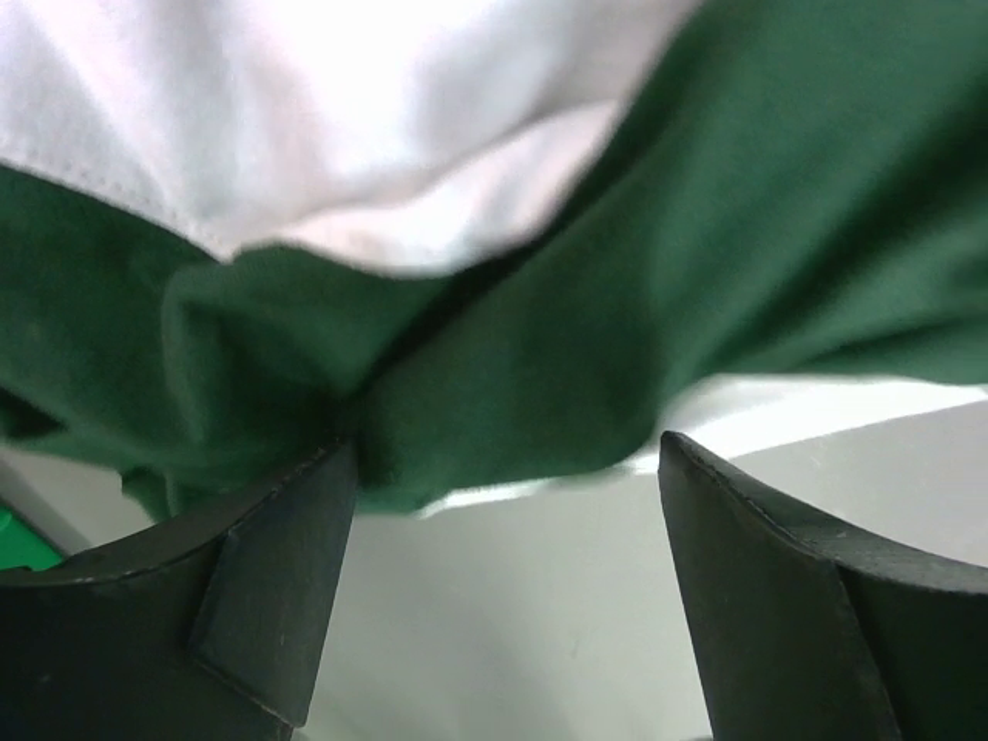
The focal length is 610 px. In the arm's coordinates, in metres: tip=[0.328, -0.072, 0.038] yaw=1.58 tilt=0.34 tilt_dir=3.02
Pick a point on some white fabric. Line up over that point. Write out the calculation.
White fabric: at (389, 135)
Where the gripper would land: (505, 449)
Gap right in the picture ≈ -0.019 m
Gap up in the picture ≈ 0.075 m
Picture right, in the arm's axes = (cos(yaw), sin(yaw)) = (cos(1.58), sin(1.58)) = (-0.009, 1.000)
Picture up, in the arm's axes = (-sin(yaw), cos(yaw)) = (-1.000, -0.009)
Move = gap right * picture right + gap up * picture up = -0.019 * (-0.009, 1.000) + 0.075 * (-1.000, -0.009) = (-0.075, -0.020) m
Goal = tip + move = (0.328, -0.072) + (-0.075, -0.020) = (0.253, -0.092) m
Distance to move = sqrt((-0.075)^2 + (-0.020)^2) = 0.078 m
Already lined up (within 0.02 m)? 0.078 >= 0.02, so no
